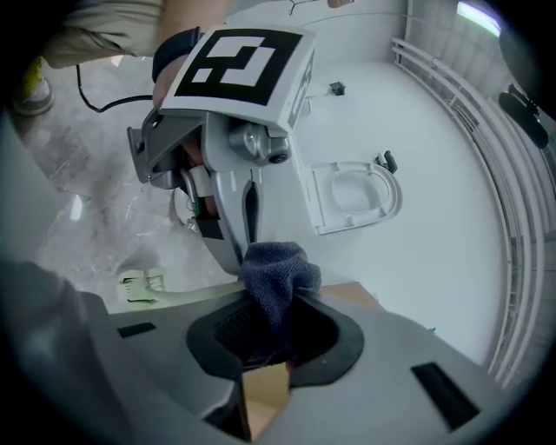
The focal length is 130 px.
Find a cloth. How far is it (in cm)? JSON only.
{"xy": [274, 269], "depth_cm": 8.4}
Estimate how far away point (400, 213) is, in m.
0.722
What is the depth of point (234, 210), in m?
0.084
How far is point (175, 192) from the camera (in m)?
0.373
